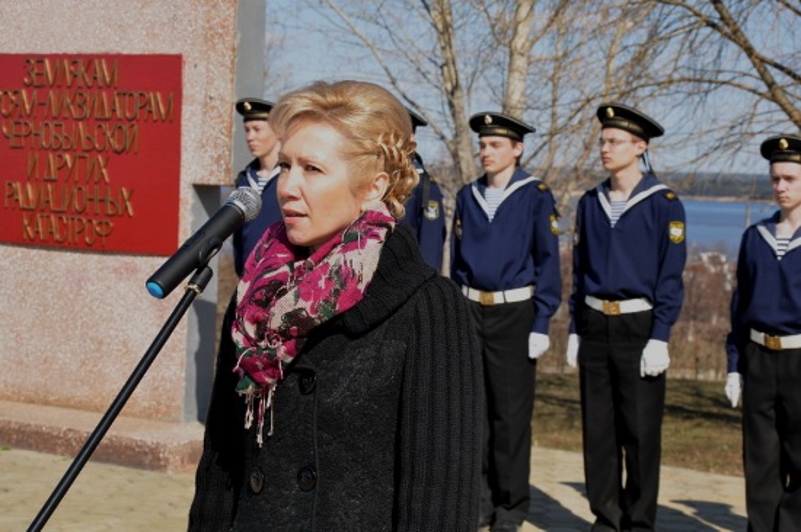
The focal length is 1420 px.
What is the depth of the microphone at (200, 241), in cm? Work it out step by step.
Opposite edges: (256, 191), (154, 297)
Physical size across the view ~ 26.7 cm
Apparent size = sqrt((256 - 154)**2 + (297 - 191)**2) = 147 px
Distance from the camera = focal length * physical size / apparent size = 1420 * 26.7 / 147 = 257.9 cm
